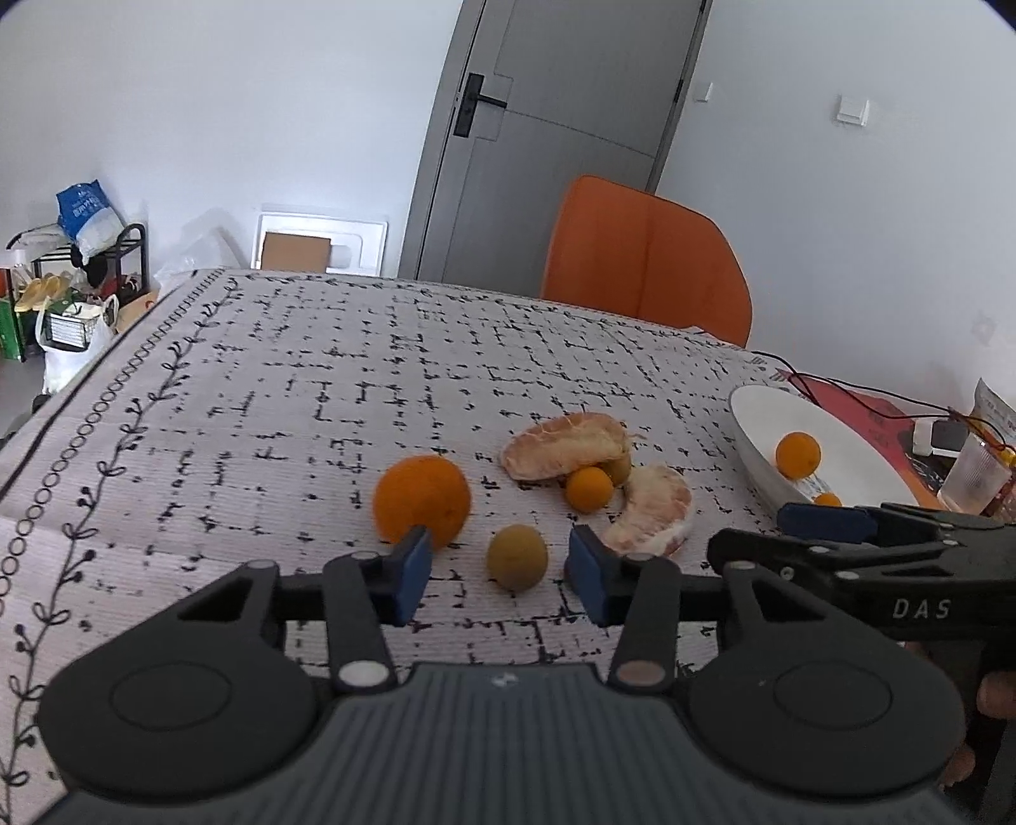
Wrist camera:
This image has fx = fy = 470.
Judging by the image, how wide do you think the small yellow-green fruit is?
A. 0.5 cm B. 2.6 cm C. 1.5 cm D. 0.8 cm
B.
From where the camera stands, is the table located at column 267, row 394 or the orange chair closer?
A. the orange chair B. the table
B.
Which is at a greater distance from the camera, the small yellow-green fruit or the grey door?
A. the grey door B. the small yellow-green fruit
A.
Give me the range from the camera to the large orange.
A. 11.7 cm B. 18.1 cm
B.
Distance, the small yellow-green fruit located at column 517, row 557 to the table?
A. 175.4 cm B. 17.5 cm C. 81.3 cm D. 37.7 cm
B.
